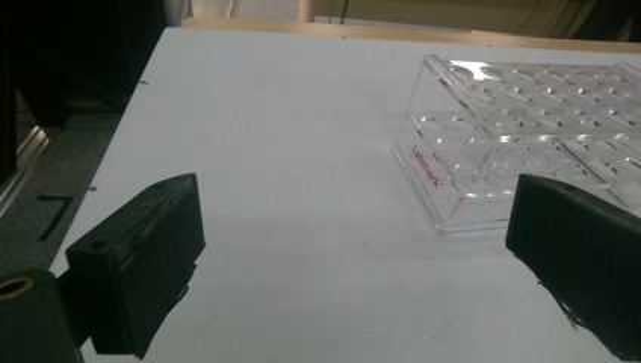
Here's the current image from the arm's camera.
Of the spot at pixel (262, 283) and the spot at pixel (467, 226), the shallower in depth is the spot at pixel (262, 283).
The 3D distance between the spot at pixel (262, 283) and the spot at pixel (213, 324) comes to 2.8 cm.
The estimated depth of the spot at pixel (309, 17) from the camera is 152.0 cm.
The distance from the camera to the spot at pixel (129, 77) is 117.6 cm.
Comparing how far the spot at pixel (552, 153) and the spot at pixel (213, 324) are from the camera, the farther is the spot at pixel (552, 153).
